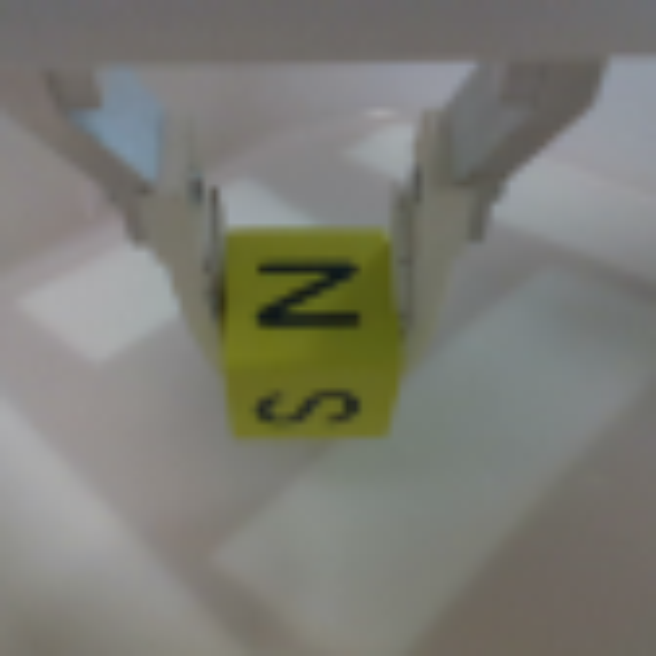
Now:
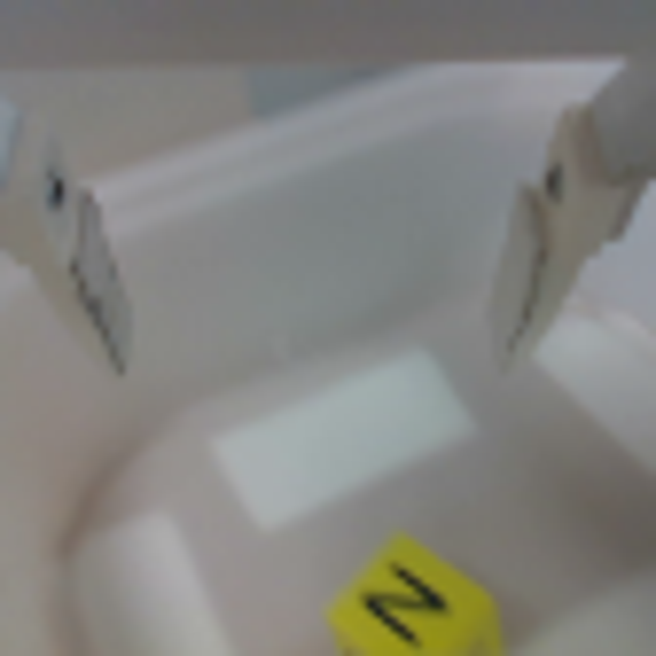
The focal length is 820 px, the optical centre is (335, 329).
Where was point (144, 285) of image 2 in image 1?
out of view
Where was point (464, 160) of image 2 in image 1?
out of view
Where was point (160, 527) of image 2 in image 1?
out of view
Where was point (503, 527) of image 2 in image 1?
hidden
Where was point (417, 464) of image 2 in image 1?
hidden
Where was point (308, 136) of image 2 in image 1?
out of view
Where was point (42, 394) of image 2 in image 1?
out of view
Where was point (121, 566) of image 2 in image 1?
out of view
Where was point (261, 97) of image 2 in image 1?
out of view
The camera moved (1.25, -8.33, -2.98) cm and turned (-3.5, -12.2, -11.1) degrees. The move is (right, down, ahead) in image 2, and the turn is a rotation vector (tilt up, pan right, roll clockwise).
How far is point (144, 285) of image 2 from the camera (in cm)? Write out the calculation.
In image 1: out of view, so can't triangulate
Depth ≈ 29.9 cm
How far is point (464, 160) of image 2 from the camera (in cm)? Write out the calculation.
In image 1: out of view, so can't triangulate
Depth ≈ 33.4 cm
